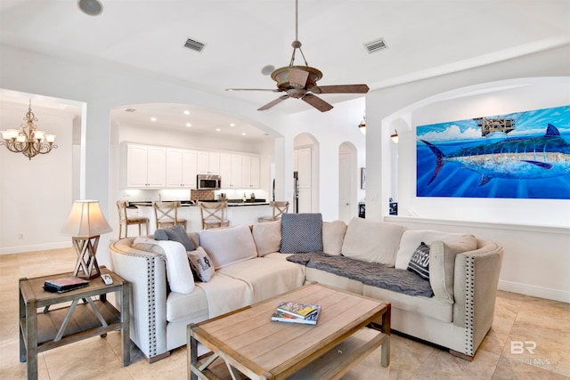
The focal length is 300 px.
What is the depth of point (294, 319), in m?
1.90
